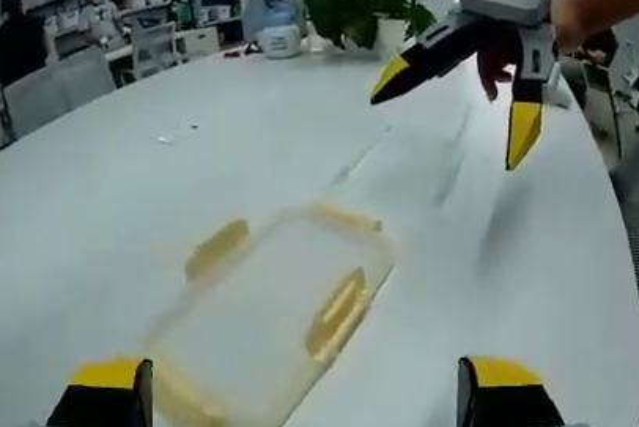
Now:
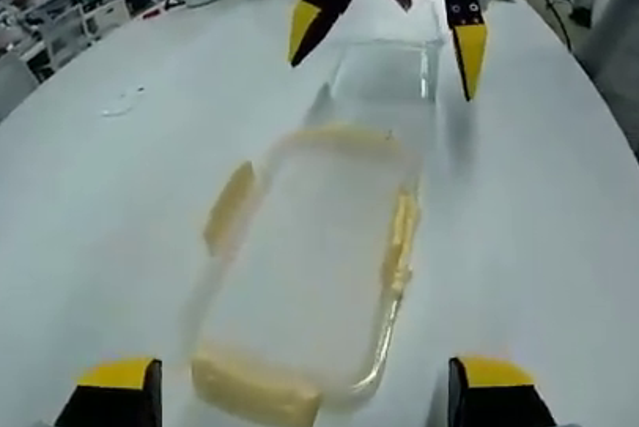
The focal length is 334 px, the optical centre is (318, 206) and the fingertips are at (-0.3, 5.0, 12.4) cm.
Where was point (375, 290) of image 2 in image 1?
[300, 354]
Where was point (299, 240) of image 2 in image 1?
[262, 295]
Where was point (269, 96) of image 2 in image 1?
[301, 163]
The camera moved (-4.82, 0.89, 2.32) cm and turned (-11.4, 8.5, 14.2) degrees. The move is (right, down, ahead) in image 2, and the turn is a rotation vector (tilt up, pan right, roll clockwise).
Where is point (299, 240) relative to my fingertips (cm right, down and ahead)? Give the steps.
In image 1: (262, 295)
Lens distortion: small
Corrected for the turn = (262, 295) rotated by (11.4, -8.5, -14.2) degrees = (228, 246)
Shift in x = 228 − 299 = -71 px
Pixels from centre = 228 − 318 = -90 px
Depth = (focal length × move right − pixels from centre × move ahead) ÷ shift = (334 × (-4.82) − (-90) × 2.32) ÷ (-71) = (-1609.88 − (-208.8)) ÷ (-71) = -1401.08 ÷ (-71) = 19.7 cm
Right of the camera = (x − centre x) × depth ÷ focal length = (299 − 318) × 19.7 ÷ 334 = -1.1 cm
Down from the camera = (y − centre y) × depth ÷ focal length = (240 − 206) × 19.7 ÷ 334 = 2.0 cm
From the fingertips = (right, down, depth) − fingertips = (-1.1, 2.0, 19.7) − (-0.3, 5.0, 12.4) = (-0.8, -3.0, 7.3) cm
Between the fingers? no
